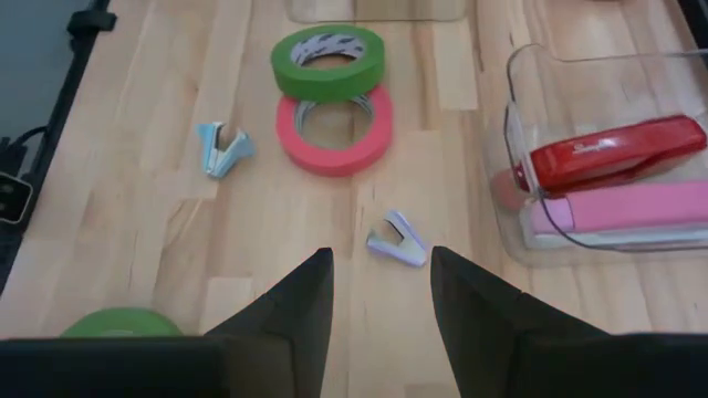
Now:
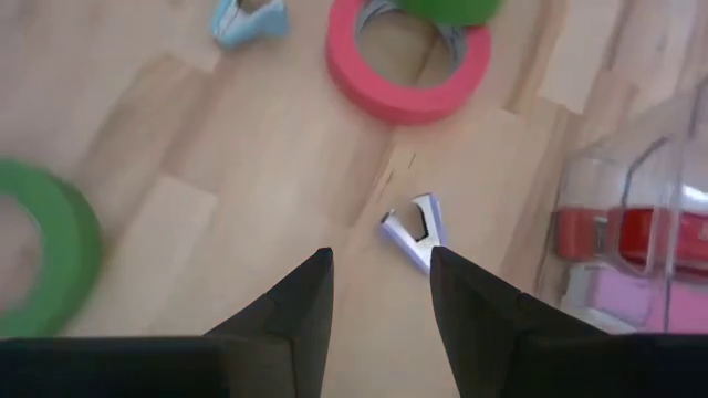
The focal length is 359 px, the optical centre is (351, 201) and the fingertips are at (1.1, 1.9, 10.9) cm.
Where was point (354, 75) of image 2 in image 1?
[308, 157]
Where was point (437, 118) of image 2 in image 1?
[377, 157]
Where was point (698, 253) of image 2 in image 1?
[578, 167]
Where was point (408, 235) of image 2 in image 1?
[389, 244]
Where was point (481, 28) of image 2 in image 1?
[378, 87]
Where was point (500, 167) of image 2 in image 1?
[436, 170]
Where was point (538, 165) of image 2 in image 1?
[462, 156]
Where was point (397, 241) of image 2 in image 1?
[384, 251]
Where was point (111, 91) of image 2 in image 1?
[156, 240]
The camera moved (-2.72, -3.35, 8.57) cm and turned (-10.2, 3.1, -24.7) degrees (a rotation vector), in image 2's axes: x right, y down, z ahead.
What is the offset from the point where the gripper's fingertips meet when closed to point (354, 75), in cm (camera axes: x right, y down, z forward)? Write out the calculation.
In image 1: (308, 157)
Lens distortion: small
Corrected for the turn = (308, 157) rotated by (10.2, -3.1, 24.7) degrees = (324, 72)
Shift in x = 324 − 354 = -30 px
Pixels from centre = 324 − 351 = -27 px
Depth = (focal length × move right − pixels from centre × move ahead) ÷ shift = (359 × (-2.72) − (-27) × 8.57) ÷ (-30) = (-976.48 − (-231.39)) ÷ (-30) = -745.09 ÷ (-30) = 24.8 cm
Right of the camera = (x − centre x) × depth ÷ focal length = (354 − 351) × 24.8 ÷ 359 = 0.2 cm
Down from the camera = (y − centre y) × depth ÷ focal length = (75 − 201) × 24.8 ÷ 359 = -8.7 cm
From the fingertips = (right, down, depth) − fingertips = (0.2, -8.7, 24.8) − (1.1, 1.9, 10.9) = (-0.9, -10.6, 13.9) cm
Between the fingers? no
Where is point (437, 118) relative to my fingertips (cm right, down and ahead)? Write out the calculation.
In image 1: (377, 157)
Lens distortion: small
Corrected for the turn = (377, 157) rotated by (10.2, -3.1, 24.7) degrees = (389, 104)
Shift in x = 389 − 437 = -48 px
Pixels from centre = 389 − 351 = 38 px
Depth = (focal length × move right − pixels from centre × move ahead) ÷ shift = (359 × (-2.72) − 38 × 8.57) ÷ (-48) = (-976.48 − 325.66) ÷ (-48) = -1302.14 ÷ (-48) = 27.1 cm
Right of the camera = (x − centre x) × depth ÷ focal length = (437 − 351) × 27.1 ÷ 359 = 6.5 cm
Down from the camera = (y − centre y) × depth ÷ focal length = (118 − 201) × 27.1 ÷ 359 = -6.3 cm
From the fingertips = (right, down, depth) − fingertips = (6.5, -6.3, 27.1) − (1.1, 1.9, 10.9) = (5.4, -8.2, 16.2) cm
Between the fingers? no
